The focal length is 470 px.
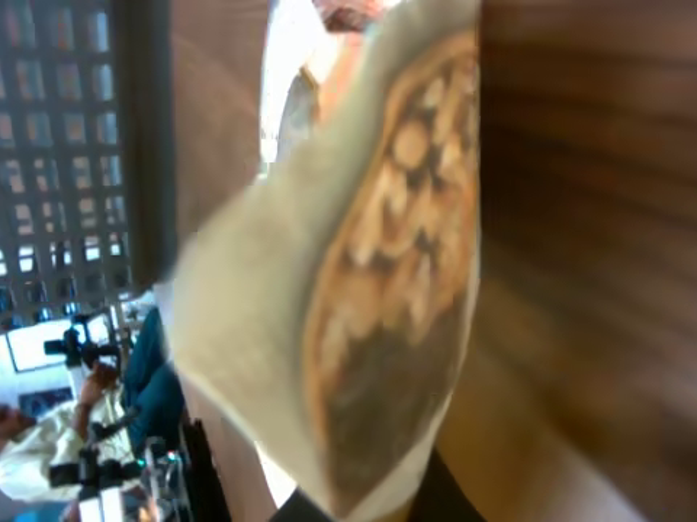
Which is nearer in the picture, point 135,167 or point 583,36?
point 583,36

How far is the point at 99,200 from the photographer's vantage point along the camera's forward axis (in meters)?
0.426

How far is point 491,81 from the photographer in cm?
9.6

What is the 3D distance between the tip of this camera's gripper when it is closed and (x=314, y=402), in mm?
31

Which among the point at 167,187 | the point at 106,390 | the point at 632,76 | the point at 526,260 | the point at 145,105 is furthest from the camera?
the point at 106,390

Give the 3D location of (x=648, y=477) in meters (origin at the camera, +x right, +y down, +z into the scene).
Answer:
(0.050, 0.036, 0.075)

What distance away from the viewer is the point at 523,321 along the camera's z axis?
9.5cm

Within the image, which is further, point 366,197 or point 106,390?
point 106,390

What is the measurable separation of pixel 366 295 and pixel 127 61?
39.1 cm

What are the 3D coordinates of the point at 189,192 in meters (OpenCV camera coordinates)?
(-0.127, -0.055, 0.386)

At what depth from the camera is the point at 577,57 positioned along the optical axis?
0.078 metres

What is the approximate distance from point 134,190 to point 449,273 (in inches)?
16.50

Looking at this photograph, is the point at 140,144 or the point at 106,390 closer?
the point at 140,144

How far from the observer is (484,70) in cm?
9.7

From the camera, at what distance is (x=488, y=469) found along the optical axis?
109 millimetres

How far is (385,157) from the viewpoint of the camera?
7.4cm

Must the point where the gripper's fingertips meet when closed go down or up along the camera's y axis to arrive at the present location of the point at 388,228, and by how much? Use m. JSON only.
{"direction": "up", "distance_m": 0.040}

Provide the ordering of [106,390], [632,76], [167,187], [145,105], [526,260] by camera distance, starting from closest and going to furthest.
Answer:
[632,76] → [526,260] → [145,105] → [167,187] → [106,390]

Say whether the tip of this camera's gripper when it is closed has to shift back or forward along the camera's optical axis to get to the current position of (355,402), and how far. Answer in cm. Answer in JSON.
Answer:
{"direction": "back", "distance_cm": 2.4}

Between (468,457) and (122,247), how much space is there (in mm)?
428

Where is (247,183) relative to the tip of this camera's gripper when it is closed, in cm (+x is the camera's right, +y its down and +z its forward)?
(-5.8, -7.5, 15.5)

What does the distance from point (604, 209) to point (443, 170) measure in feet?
0.093

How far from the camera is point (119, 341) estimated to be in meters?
2.692

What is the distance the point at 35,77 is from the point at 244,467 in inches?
12.68

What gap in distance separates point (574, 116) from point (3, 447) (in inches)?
108.64

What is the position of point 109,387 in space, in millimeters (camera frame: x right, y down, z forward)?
(-1125, 601, 2295)

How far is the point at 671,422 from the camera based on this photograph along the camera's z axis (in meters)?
0.071
